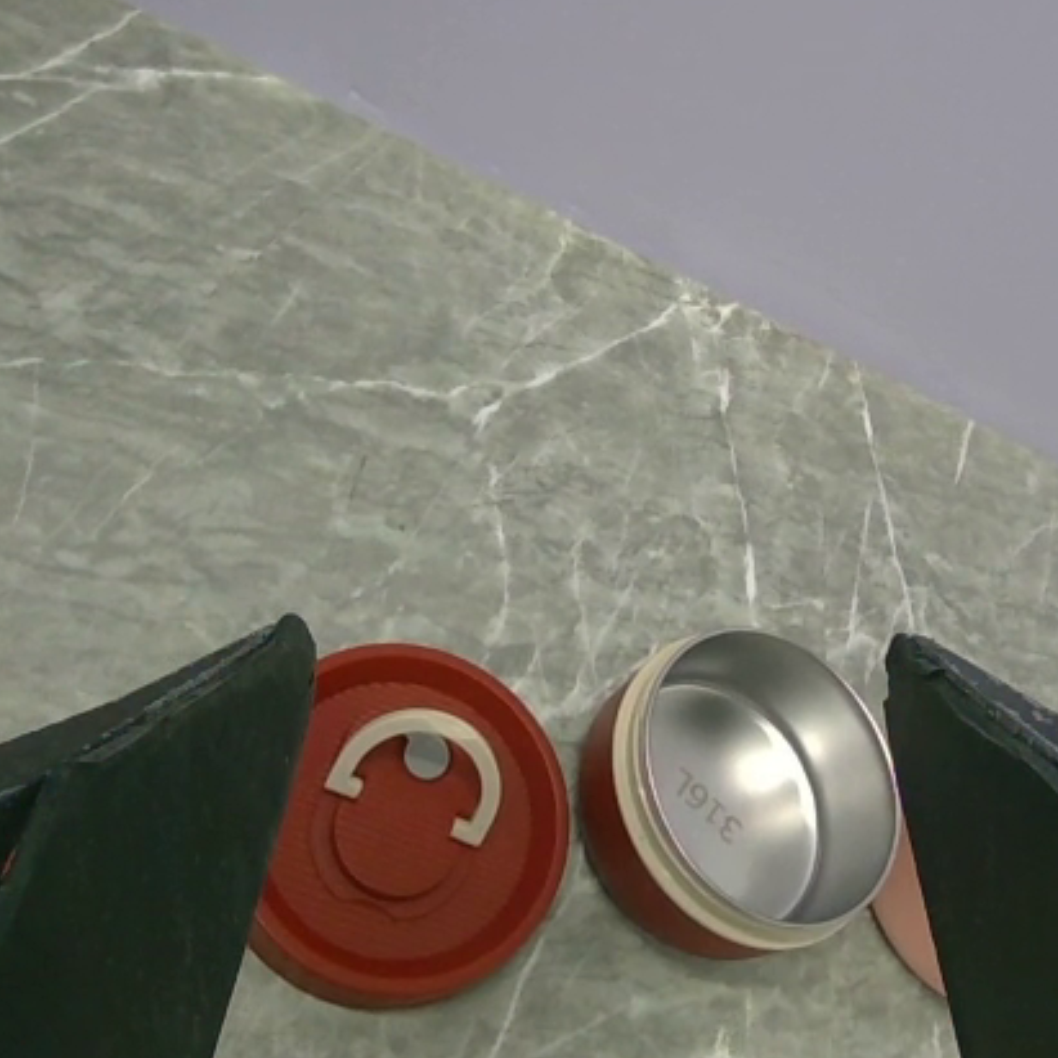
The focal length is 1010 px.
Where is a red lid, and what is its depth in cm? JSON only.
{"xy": [410, 822], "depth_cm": 32.5}
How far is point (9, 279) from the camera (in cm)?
37.0
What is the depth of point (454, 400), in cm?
44.3
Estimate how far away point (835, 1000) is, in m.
0.386
